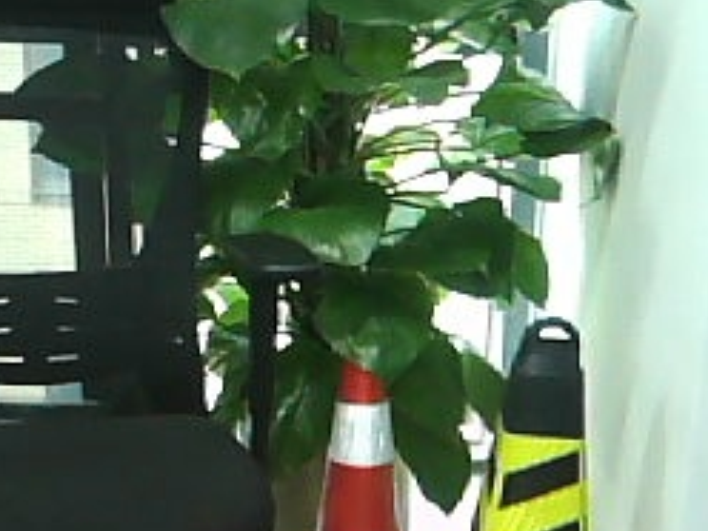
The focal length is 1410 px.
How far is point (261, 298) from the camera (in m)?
1.72
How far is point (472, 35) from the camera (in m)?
2.04
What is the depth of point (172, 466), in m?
1.69
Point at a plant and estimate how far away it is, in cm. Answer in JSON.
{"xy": [358, 15], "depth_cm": 182.1}
